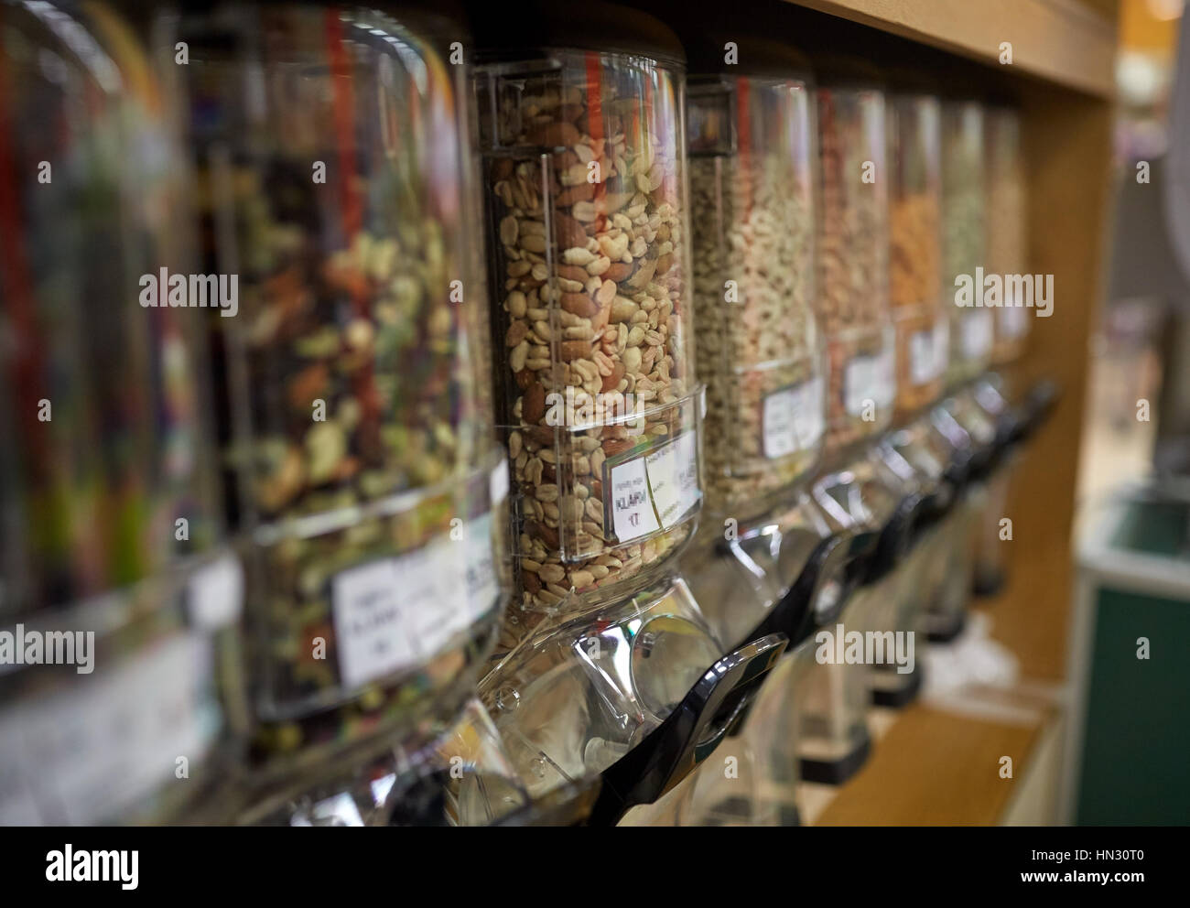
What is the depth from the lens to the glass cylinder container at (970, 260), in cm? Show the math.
Edges: (961, 102), (970, 377)
Physical span across the line of sight ≈ 29.7 cm
Apparent span = √((970 - 961)² + (377 - 102)²) = 275 px
Focal length ≈ 1020 px
Distance = focal length · physical span / apparent span = 1020 · 29.7 / 275 = 110.2 cm
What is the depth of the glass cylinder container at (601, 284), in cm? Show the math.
Edges: (577, 0), (601, 593)
Physical span across the line of sight ≈ 29.3 cm
Apparent span = √((601 - 577)² + (593 - 0)²) = 593 px
Distance = focal length · physical span / apparent span = 1020 · 29.3 / 593 = 50.4 cm
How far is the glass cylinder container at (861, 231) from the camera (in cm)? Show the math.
Edges: (848, 60), (861, 441)
Physical span across the line of sight ≈ 30.5 cm
Apparent span = √((861 - 848)² + (441 - 60)²) = 381 px
Distance = focal length · physical span / apparent span = 1020 · 30.5 / 381 = 81.7 cm
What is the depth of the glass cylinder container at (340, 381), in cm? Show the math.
Edges: (296, 0), (364, 739)
Physical span across the line of sight ≈ 23.9 cm
Apparent span = √((364 - 296)² + (739 - 0)²) = 742 px
Distance = focal length · physical span / apparent span = 1020 · 23.9 / 742 = 32.9 cm
